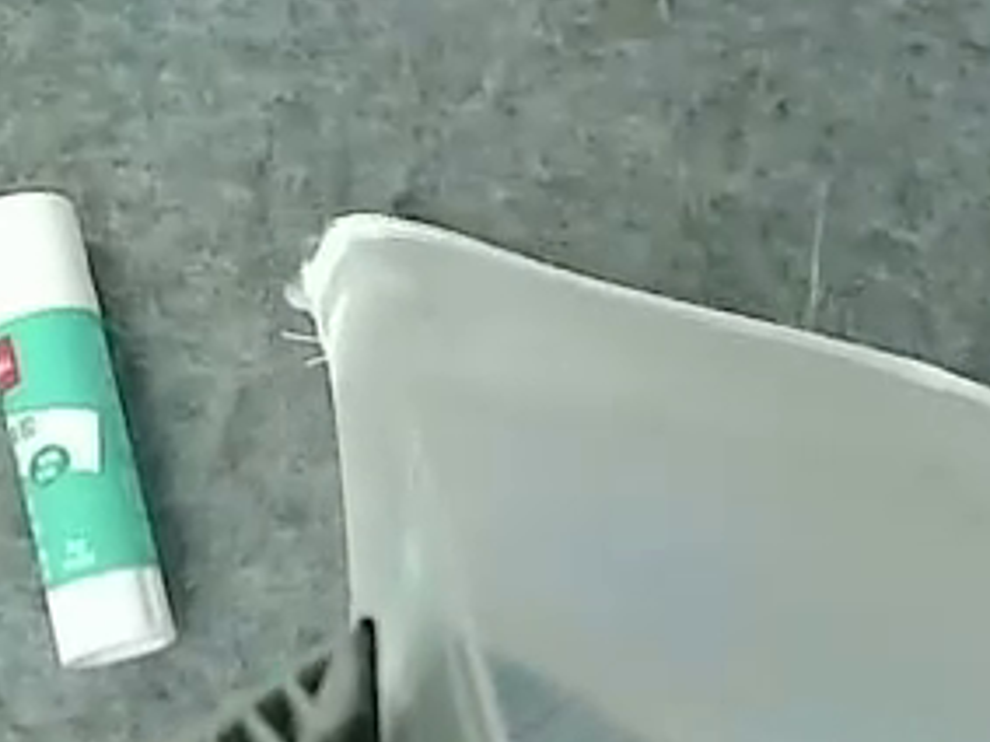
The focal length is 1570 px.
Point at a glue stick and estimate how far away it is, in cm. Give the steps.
Location: (36, 299)
Edges: (11, 193), (120, 660)
Size in pixels = √((120 − 11)² + (660 − 193)²) = 480 px
Real size ≈ 8.6 cm
Distance = focal length × real size ÷ size in pixels = 1570 × 8.6 ÷ 480 = 28.1 cm
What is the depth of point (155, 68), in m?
0.29
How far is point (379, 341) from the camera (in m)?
0.28
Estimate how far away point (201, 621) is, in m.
0.27
